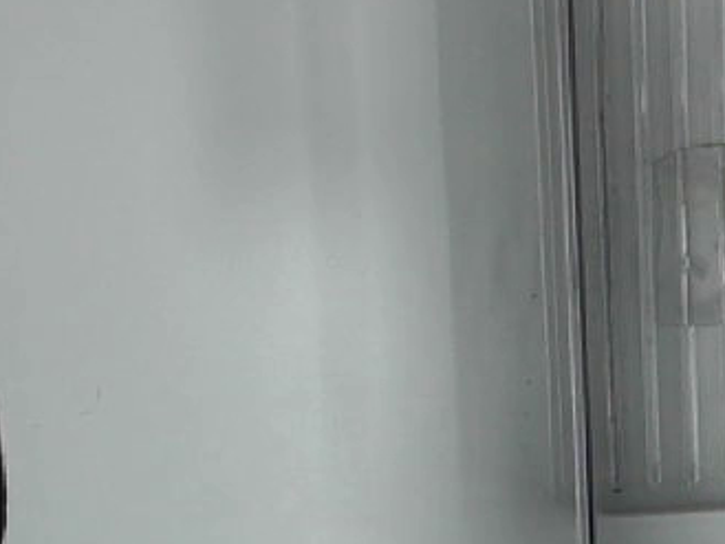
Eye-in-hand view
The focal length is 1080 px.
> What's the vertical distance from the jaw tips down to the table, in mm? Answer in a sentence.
The drop is 188 mm.
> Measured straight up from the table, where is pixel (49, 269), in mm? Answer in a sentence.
It's 0 mm up.
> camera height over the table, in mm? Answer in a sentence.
It's 305 mm up.
